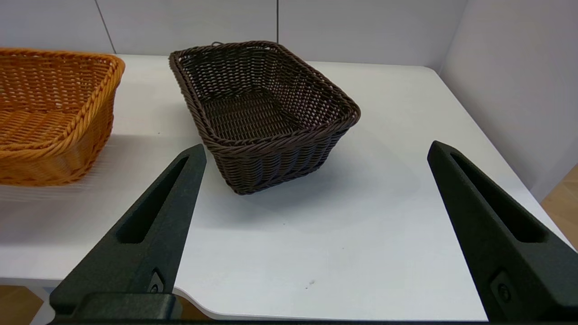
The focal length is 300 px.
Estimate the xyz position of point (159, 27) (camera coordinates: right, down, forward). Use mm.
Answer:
(-283, -398, 775)

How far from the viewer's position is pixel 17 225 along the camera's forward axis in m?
0.395

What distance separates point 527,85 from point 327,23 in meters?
0.458

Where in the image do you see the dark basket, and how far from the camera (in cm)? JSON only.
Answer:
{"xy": [262, 118], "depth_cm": 58.8}

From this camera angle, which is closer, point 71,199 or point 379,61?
point 71,199

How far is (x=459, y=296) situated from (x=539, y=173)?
337mm

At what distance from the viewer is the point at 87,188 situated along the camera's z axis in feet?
1.481

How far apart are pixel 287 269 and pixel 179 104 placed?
44.4 centimetres

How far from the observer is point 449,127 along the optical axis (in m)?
0.600

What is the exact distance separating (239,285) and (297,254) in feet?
0.275

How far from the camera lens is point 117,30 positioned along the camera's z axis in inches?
30.80

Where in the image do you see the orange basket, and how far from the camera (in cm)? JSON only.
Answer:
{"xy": [50, 113], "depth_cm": 55.8}

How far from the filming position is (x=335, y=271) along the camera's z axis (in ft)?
1.171

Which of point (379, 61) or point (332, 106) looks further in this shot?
point (379, 61)

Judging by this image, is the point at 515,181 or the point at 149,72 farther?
the point at 149,72

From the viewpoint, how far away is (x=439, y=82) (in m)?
0.765

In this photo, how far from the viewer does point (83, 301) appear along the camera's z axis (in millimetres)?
67

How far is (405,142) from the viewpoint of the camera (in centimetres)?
55.3

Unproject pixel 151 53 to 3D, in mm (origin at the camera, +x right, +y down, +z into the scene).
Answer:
(-324, -346, 827)
